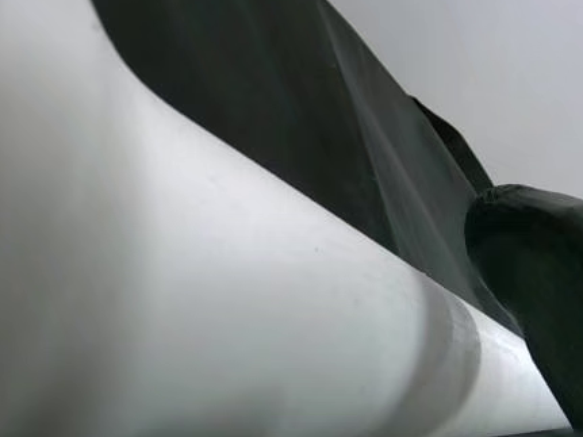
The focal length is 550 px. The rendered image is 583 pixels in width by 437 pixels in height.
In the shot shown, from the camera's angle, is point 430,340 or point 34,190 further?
point 430,340

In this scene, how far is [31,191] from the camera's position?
0.054 m

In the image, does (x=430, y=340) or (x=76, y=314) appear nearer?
(x=76, y=314)

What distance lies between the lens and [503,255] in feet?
0.285

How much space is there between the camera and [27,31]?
0.055m

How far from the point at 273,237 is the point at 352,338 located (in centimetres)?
1.8

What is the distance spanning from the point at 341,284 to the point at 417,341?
0.020 metres

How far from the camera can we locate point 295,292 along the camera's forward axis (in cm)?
6.8

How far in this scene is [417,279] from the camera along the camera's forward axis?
3.69 inches

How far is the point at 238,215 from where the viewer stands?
68 mm

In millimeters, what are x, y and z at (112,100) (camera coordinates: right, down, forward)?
(-20, -13, 61)

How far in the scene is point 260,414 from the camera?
67 millimetres

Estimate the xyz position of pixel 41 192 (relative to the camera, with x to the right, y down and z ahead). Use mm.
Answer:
(-25, -3, 55)

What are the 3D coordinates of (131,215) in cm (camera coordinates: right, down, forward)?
(-1.8, 0.0, 6.1)

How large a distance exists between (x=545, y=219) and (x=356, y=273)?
0.090 ft

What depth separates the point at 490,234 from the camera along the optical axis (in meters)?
0.090

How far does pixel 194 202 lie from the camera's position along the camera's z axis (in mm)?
66

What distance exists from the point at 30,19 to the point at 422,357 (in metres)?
0.070

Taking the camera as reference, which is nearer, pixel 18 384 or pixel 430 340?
pixel 18 384
